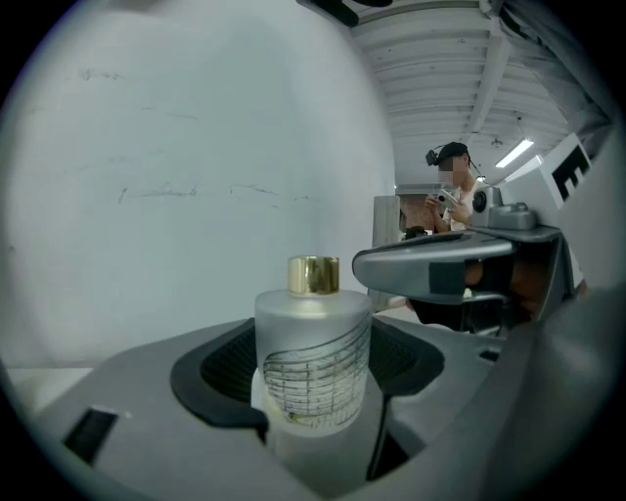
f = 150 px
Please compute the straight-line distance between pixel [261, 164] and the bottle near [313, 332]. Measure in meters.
0.240 meters
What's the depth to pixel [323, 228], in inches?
14.1 inches
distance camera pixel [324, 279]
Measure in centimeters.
7.3 centimeters
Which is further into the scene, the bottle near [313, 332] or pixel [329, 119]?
Pixel [329, 119]
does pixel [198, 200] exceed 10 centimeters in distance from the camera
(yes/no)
Yes
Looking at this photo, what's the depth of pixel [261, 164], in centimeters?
20.7 centimeters
